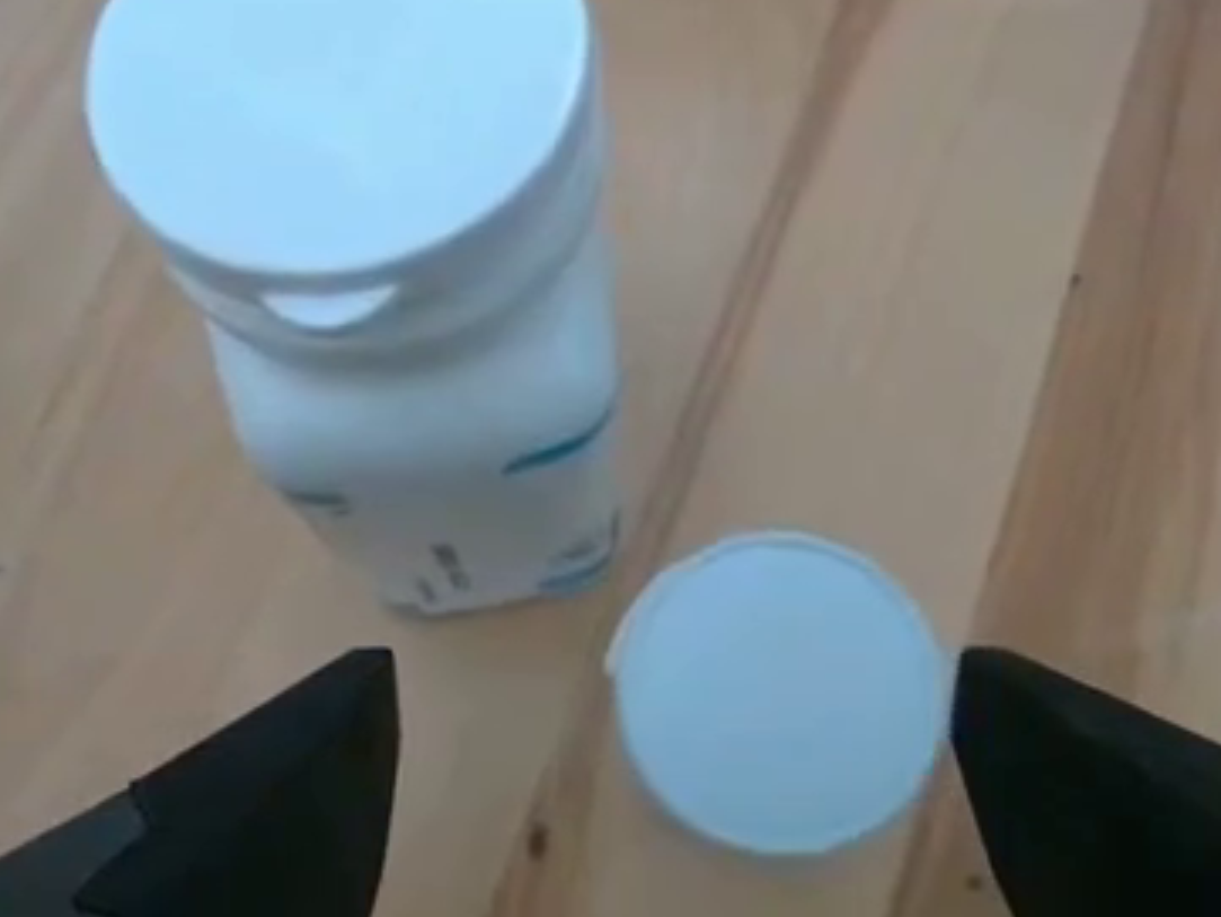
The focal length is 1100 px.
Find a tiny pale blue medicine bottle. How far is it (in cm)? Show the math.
Location: (776, 698)
Opposite edges: (613, 693), (952, 693)
Apparent size = 952 - 613 = 339 px
Actual size ≈ 2.7 cm
Distance = focal length · actual size / apparent size = 1100 · 2.7 / 339 = 8.8 cm
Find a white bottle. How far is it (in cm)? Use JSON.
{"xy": [373, 235], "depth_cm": 7.5}
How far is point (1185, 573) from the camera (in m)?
0.15
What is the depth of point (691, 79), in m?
0.18
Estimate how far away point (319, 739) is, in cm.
8.4
